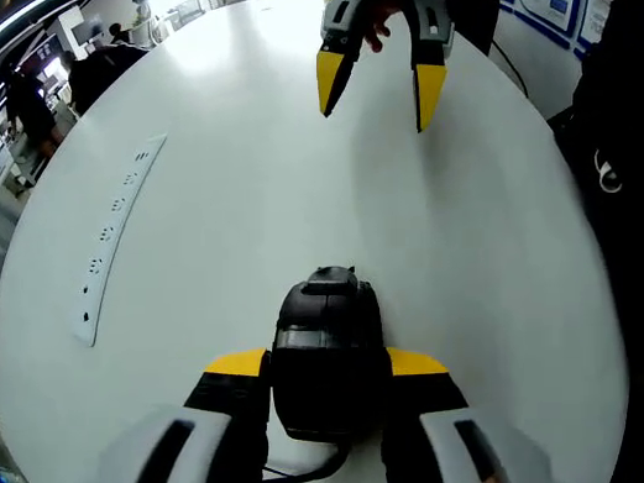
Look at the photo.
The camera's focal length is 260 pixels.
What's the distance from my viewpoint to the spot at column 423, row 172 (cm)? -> I'd estimate 22.3 cm.
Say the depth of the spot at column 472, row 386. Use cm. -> Its depth is about 13.8 cm.
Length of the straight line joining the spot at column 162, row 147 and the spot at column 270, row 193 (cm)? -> They're about 20.6 cm apart.
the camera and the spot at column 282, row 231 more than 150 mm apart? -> yes
